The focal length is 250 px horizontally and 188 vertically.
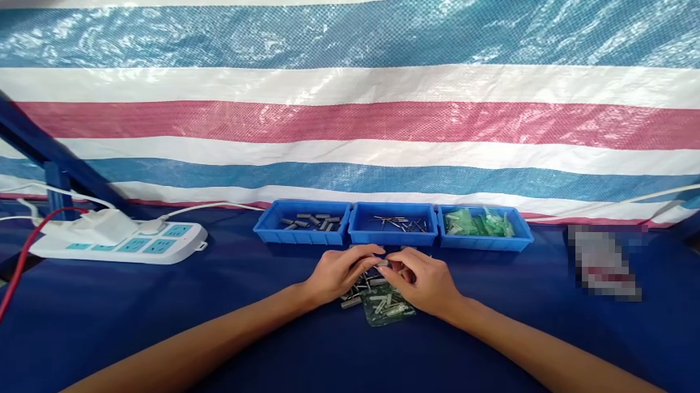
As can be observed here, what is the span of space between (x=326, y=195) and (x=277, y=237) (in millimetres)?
124

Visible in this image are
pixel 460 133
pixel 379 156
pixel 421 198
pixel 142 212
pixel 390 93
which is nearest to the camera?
pixel 390 93

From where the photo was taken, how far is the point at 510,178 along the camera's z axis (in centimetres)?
38.6

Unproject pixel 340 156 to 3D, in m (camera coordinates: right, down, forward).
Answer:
(-0.014, -0.086, 0.416)

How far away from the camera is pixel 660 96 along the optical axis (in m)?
0.244

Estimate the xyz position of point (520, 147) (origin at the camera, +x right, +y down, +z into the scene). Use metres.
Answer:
(0.252, -0.096, 0.338)

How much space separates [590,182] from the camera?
351 millimetres

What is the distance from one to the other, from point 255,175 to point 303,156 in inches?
4.12

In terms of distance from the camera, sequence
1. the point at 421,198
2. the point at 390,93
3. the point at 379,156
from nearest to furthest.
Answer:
the point at 390,93, the point at 379,156, the point at 421,198

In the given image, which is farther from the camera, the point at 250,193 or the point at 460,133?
the point at 250,193

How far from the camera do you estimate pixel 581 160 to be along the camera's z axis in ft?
1.075

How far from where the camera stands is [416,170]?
406mm

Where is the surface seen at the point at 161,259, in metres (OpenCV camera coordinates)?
(-0.287, 0.127, 0.447)

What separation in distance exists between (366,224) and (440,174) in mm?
188

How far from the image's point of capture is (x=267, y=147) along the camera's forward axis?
0.409 metres

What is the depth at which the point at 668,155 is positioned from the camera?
300 millimetres

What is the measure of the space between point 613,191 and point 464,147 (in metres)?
0.281

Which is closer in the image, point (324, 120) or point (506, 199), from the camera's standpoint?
point (324, 120)

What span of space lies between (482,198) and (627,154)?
21.8 centimetres

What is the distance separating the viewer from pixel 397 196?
453 mm

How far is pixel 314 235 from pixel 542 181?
15.71 inches

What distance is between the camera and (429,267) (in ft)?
0.991

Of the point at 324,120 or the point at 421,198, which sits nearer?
the point at 324,120
